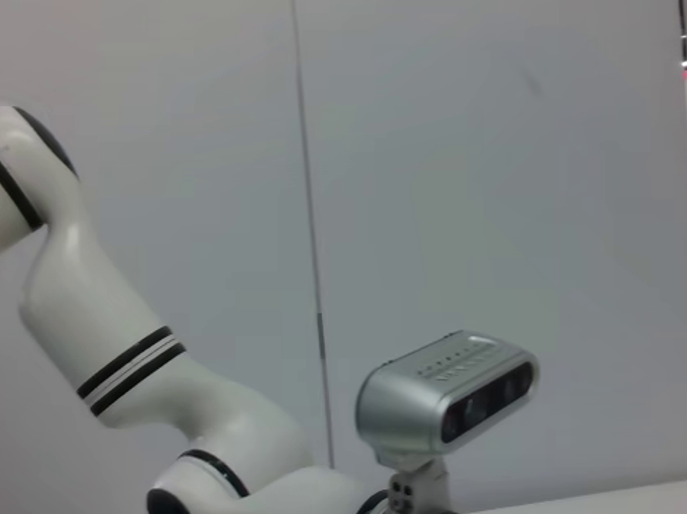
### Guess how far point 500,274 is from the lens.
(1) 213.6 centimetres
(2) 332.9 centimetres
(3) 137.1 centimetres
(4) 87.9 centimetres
(4)

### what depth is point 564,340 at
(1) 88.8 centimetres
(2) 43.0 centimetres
(1)

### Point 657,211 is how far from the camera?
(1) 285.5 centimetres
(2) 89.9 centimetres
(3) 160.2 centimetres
(2)

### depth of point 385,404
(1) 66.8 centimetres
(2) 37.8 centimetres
(2)

